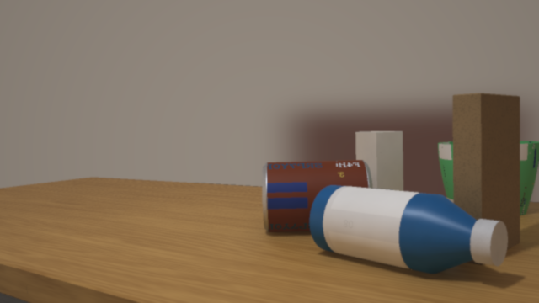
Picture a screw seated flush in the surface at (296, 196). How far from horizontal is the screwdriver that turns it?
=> Approx. 8 degrees
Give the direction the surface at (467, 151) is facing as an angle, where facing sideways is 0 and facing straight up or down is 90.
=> Approx. 0 degrees
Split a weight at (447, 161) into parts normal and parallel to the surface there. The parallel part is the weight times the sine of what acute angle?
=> Approx. 84 degrees
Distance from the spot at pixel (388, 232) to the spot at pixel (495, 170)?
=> Approx. 112mm
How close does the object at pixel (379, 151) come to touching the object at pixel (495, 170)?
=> Approx. 228mm
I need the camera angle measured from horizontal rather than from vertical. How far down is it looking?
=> Approx. 3 degrees
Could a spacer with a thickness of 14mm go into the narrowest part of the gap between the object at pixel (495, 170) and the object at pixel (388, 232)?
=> No
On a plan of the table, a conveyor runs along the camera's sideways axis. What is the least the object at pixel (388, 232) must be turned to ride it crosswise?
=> Approx. 43 degrees
